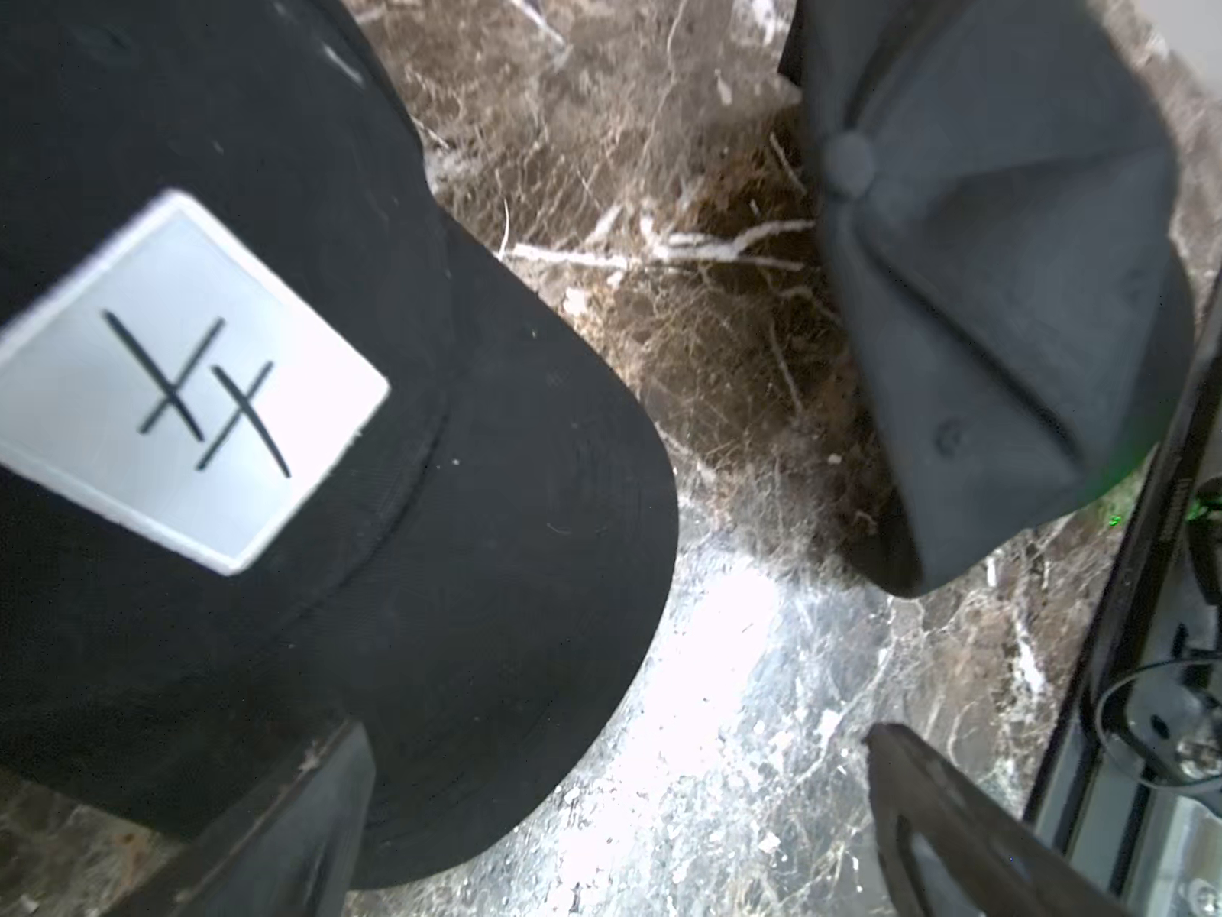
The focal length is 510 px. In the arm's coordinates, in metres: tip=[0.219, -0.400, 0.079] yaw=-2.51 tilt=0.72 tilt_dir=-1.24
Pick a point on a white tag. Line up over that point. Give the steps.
White tag: pixel (169, 393)
Spot straight below the gripper: (566, 684)
Gap right in the picture ~ -0.086 m
Gap up in the picture ~ 0.060 m
Picture right, in the arm's axes = (cos(yaw), sin(yaw)) = (cos(-2.51), sin(-2.51)) = (-0.807, -0.590)
Picture up, in the arm's axes = (-sin(yaw), cos(yaw)) = (0.590, -0.807)
Move = gap right * picture right + gap up * picture up = -0.086 * (-0.807, -0.590) + 0.060 * (0.590, -0.807) = (0.105, 0.002) m
Target = tip + move = (0.219, -0.400) + (0.105, 0.002) = (0.324, -0.398) m
Distance to move = sqrt(0.105**2 + 0.002**2) = 0.105 m
Lined up to begin with (within 0.02 m)? 0.105 >= 0.02, so no
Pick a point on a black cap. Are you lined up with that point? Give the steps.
Black cap: pixel (994, 157)
Spot straight below the gripper: (566, 684)
Gap right in the picture ~ 0.096 m
Gap up in the picture ~ 0.126 m
Picture right, in the arm's axes = (cos(yaw), sin(yaw)) = (cos(-2.51), sin(-2.51)) = (-0.807, -0.590)
Picture up, in the arm's axes = (-sin(yaw), cos(yaw)) = (0.590, -0.807)
Move = gap right * picture right + gap up * picture up = 0.096 * (-0.807, -0.590) + 0.126 * (0.590, -0.807) = (-0.003, -0.158) m
Target = tip + move = (0.219, -0.400) + (-0.003, -0.158) = (0.216, -0.558) m
Distance to move = sqrt((-0.003)**2 + (-0.158)**2) = 0.158 m
Lined up (within 0.02 m)? 0.158 >= 0.02, so no
